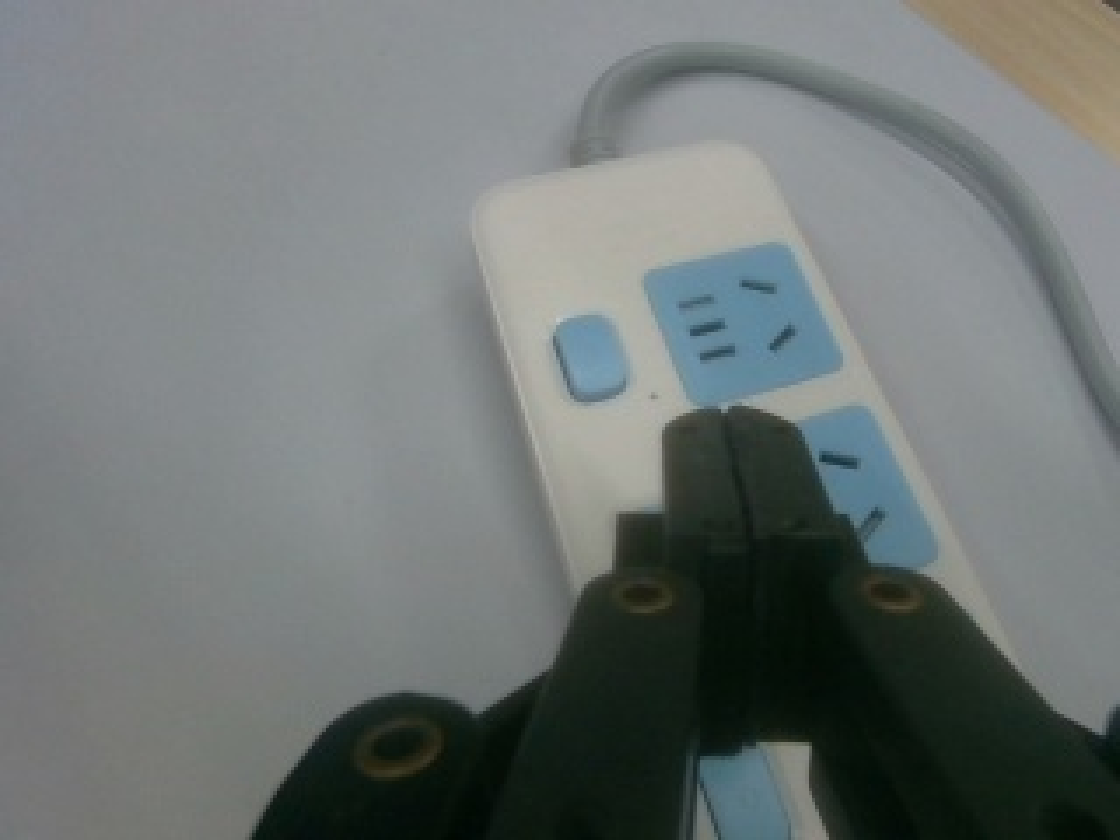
need width of the small blue switch at <589, 344>
I need it in m.

0.013m

What's the distance between the power strip at <666, 309> and the small blue switch at <589, 344>? I need it in m.

0.019m

